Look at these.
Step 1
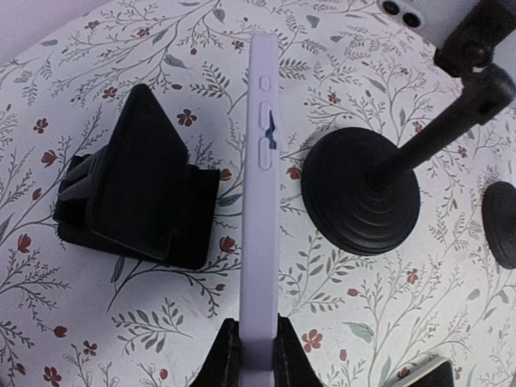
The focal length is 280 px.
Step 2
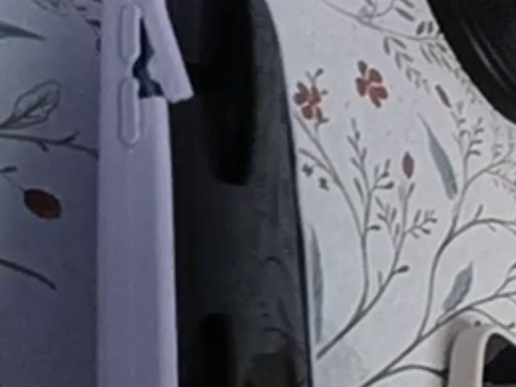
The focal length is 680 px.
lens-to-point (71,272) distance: 12.9 cm
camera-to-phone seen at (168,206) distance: 9.1 cm
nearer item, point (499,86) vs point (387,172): Point (387,172)
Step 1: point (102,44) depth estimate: 23.7 cm
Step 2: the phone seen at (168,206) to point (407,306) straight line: 12.7 cm
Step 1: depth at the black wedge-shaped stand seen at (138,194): 11.2 cm
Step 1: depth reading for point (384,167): 18.3 cm
